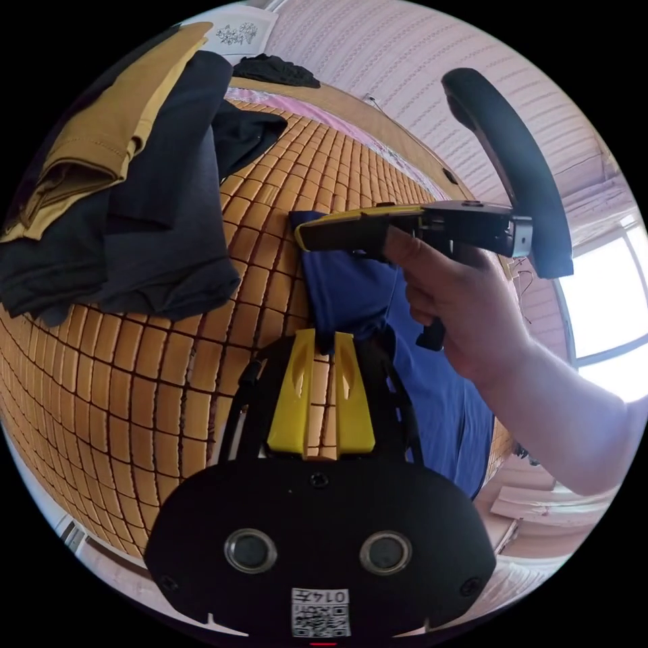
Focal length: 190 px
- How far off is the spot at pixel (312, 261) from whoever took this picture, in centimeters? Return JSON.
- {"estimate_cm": 21}
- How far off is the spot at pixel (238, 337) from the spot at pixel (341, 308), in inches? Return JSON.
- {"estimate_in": 4}
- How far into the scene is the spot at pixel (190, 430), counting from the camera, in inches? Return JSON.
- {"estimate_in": 5}
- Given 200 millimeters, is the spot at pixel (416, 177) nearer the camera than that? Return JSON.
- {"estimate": false}
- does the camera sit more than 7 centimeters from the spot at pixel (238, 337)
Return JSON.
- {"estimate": true}
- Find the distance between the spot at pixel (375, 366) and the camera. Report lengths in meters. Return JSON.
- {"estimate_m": 0.09}
